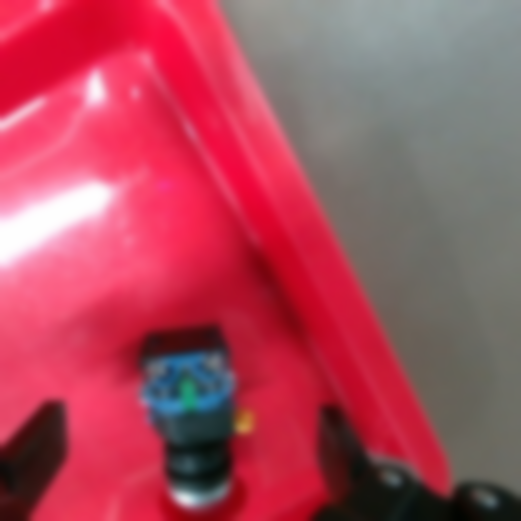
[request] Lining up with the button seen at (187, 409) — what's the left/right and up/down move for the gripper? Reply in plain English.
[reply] The alignment correction needed for the button seen at (187, 409) in the end effector's frame is 0.2 cm left and 0.9 cm up.
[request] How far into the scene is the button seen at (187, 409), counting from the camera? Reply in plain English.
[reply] The distance from the camera to the button seen at (187, 409) is 16.1 cm.
